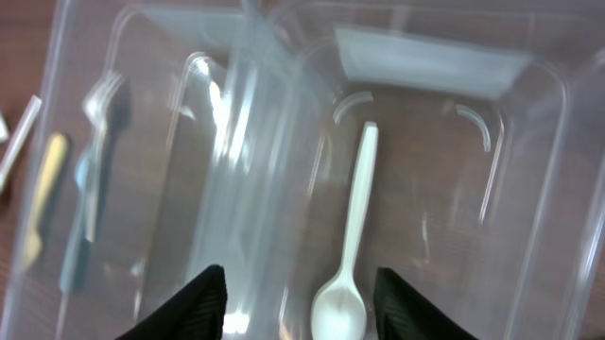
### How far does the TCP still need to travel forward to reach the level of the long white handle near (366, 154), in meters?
0.124 meters

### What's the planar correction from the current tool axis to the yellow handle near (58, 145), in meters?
left: 0.251 meters; down: 0.037 meters

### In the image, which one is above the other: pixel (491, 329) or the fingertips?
the fingertips

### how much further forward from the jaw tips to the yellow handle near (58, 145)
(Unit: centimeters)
22.1 centimeters

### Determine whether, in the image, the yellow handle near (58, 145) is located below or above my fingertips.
above

